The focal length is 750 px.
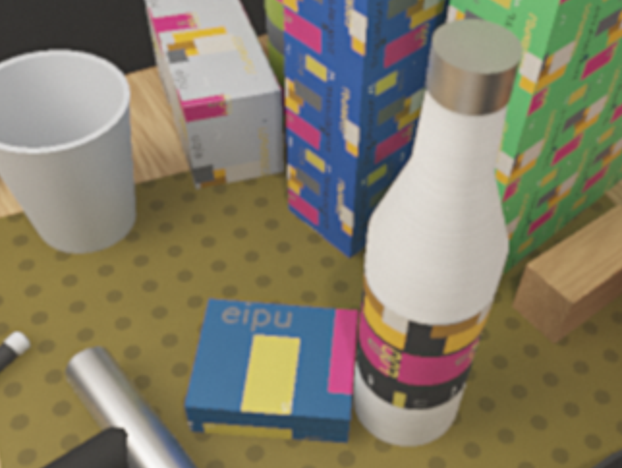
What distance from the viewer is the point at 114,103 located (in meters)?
0.478

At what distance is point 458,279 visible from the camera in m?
0.298

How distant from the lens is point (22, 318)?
1.510ft

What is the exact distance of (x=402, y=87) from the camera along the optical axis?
0.421 metres

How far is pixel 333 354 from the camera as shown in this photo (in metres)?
0.409

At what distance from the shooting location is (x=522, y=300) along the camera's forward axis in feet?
1.493

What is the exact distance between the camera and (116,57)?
2.801 ft

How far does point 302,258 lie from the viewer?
0.493 metres

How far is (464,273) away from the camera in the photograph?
0.297 metres
